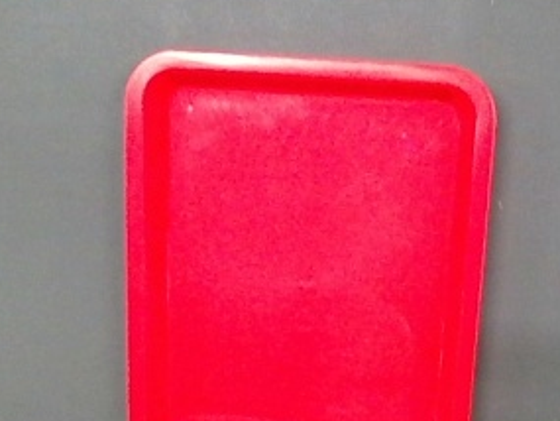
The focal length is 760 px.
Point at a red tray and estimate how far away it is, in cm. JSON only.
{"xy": [309, 195], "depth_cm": 57.5}
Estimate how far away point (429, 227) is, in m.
0.575
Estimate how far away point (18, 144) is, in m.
0.579
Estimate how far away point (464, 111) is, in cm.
54.3
